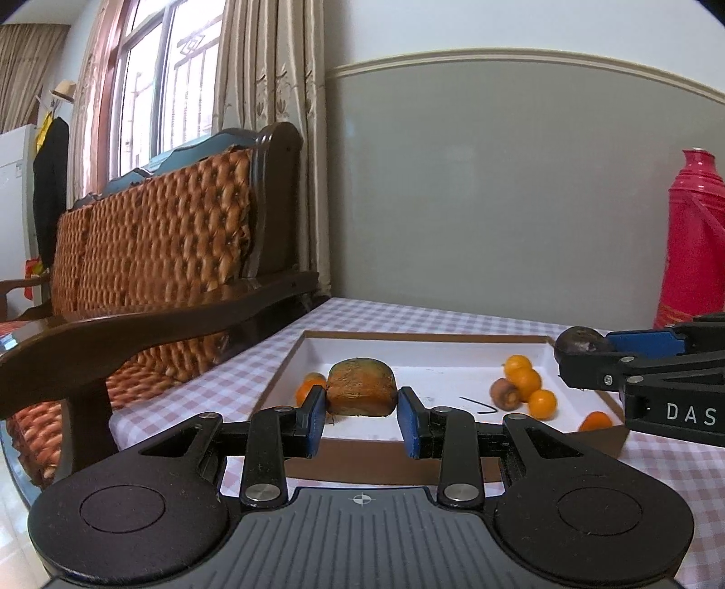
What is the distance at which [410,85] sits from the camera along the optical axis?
59.5cm

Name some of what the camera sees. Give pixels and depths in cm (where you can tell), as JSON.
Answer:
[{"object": "shallow white tray", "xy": [422, 351], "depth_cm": 41.7}, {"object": "grey wall", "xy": [499, 181], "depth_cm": 58.4}, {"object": "brown kiwi-like fruit", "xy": [505, 393], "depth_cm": 31.9}, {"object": "pink checked tablecloth", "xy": [453, 317], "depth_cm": 61.4}, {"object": "tall red thermos", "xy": [696, 240]}]

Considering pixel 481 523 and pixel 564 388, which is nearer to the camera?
pixel 481 523

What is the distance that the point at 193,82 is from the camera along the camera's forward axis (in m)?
1.011

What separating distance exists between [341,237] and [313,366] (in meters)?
0.415

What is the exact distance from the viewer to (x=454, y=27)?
0.524 meters

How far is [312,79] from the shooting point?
618 mm

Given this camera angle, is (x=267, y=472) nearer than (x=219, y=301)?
Yes

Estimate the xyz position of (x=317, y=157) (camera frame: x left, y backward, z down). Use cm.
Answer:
(9.8, -67.3, -33.6)

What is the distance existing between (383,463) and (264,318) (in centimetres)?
45.3

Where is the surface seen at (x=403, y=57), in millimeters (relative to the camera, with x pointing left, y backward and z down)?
(-88, -578, -555)

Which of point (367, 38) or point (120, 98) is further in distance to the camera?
point (120, 98)

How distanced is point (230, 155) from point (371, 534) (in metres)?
0.754

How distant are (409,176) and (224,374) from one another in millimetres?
519

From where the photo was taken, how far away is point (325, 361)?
433mm

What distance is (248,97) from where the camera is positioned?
66.1 centimetres

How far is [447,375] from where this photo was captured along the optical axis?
0.400 m

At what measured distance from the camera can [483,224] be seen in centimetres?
62.2
